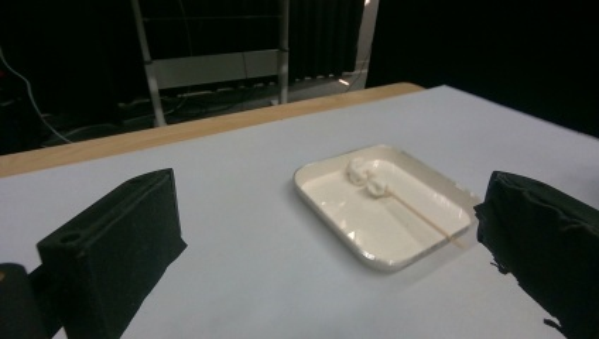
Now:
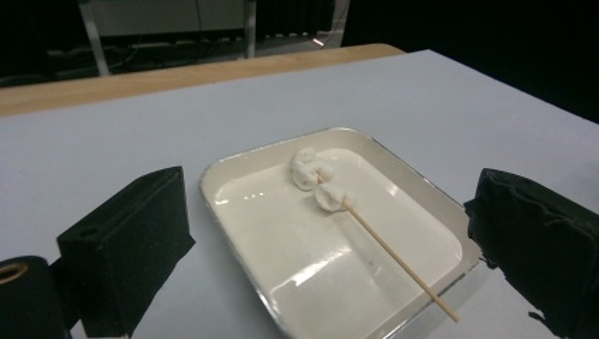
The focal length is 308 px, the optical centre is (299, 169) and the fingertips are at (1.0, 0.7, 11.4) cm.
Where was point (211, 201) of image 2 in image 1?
[300, 191]
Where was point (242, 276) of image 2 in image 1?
[324, 230]
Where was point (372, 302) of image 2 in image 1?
[409, 244]
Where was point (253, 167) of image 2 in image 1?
[323, 171]
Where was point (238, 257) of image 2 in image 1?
[325, 218]
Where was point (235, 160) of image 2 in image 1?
[311, 167]
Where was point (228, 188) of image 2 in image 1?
[307, 185]
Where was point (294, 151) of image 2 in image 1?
[349, 161]
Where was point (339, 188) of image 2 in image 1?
[383, 181]
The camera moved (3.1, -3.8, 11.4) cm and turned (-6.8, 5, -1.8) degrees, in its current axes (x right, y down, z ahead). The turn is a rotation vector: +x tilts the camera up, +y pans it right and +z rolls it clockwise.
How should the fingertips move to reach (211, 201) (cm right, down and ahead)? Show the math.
Same point in image 1: (300, 191)
Lens distortion: small
With the camera's turn undone = (300, 191) rotated by (6.8, -5, 1.8) degrees = (273, 154)
Parallax in x = 273 - 211 = 62 px
Pixels from centre = 273 - 299 = -26 px
Depth = (focal length * move right - pixels from centre * move ahead) / parallax = (308 * 3.1 - (-26) * 11.4) / 62 = (954.8 - (-296.4)) / 62 = 1251.2 / 62 = 20.2 cm
Right of the camera = (x - centre x) * depth / focal length = (211 - 299) * 20.2 / 308 = -5.8 cm
Down from the camera = (y - centre y) * depth / focal length = (201 - 169) * 20.2 / 308 = 2.1 cm
From the fingertips = (right, down, depth) - fingertips = (-5.8, 2.1, 20.2) - (1.0, 0.7, 11.4) = (-6.8, 1.4, 8.8) cm
Would closing now pinch that exact spot? no
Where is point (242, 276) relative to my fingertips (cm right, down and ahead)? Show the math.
Same point in image 1: (324, 230)
Lens distortion: small
With the camera's turn undone = (324, 230) rotated by (6.8, -5, 1.8) degrees = (296, 193)
Parallax in y = 193 - 276 = -83 px
Pixels from centre = 193 - 169 = 24 px
Depth = (focal length * move down - pixels from centre * move ahead) / parallax = (308 * (-3.8) - 24 * 11.4) / (-83) = (-1170.4 - 273.6) / (-83) = -1444 / (-83) = 17.4 cm
Right of the camera = (x - centre x) * depth / focal length = (242 - 299) * 17.4 / 308 = -3.2 cm
Down from the camera = (y - centre y) * depth / focal length = (276 - 169) * 17.4 / 308 = 6.0 cm
From the fingertips = (right, down, depth) - fingertips = (-3.2, 6.0, 17.4) - (1.0, 0.7, 11.4) = (-4.2, 5.3, 6.0) cm
Would closing now pinch that exact spot? no
